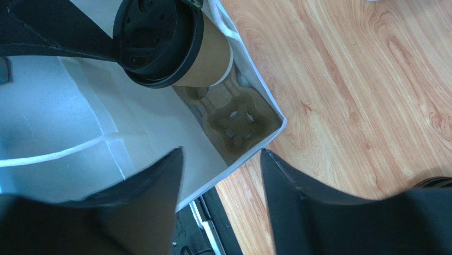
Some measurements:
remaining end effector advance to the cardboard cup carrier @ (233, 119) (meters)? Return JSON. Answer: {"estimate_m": 0.18}
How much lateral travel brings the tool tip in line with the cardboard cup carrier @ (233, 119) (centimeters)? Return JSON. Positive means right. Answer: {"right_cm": 2}
